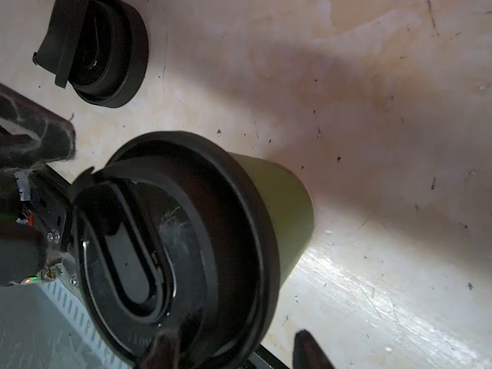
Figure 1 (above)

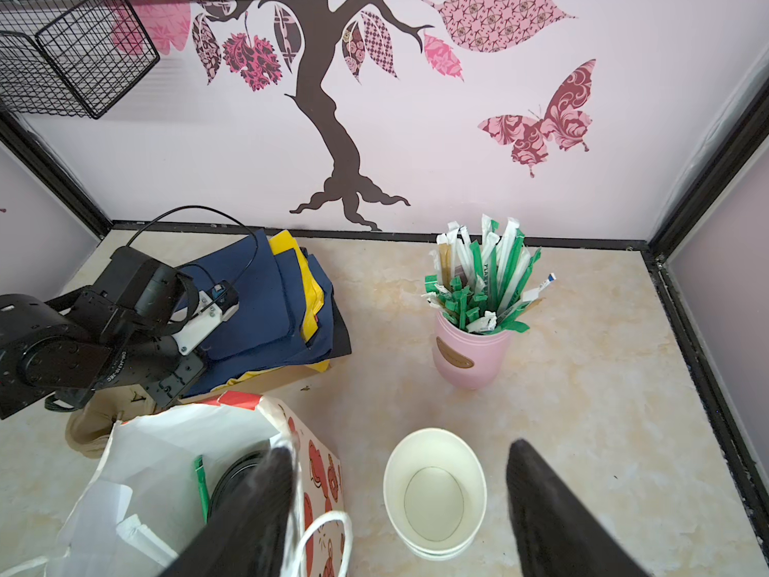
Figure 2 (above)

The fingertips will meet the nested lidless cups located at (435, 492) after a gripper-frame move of 1.7 inches right, 11.0 inches down and 6.4 inches forward.
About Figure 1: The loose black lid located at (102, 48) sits 9.5 inches from the gripper's fingertips.
